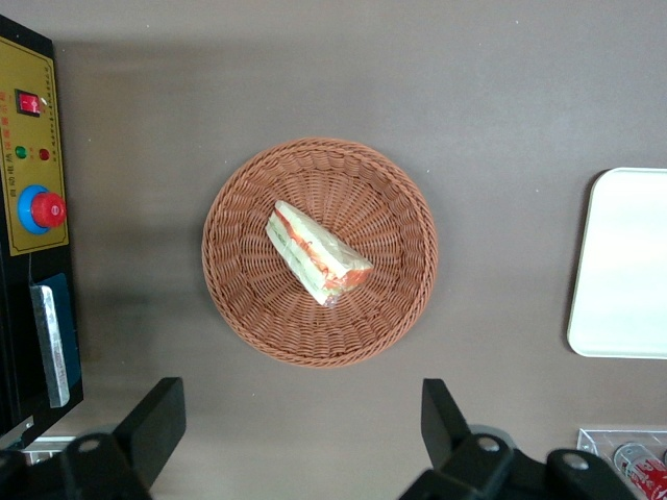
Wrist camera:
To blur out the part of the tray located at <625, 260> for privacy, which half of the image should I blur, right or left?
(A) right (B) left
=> (A) right
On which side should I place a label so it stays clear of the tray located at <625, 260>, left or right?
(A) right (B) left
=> (B) left
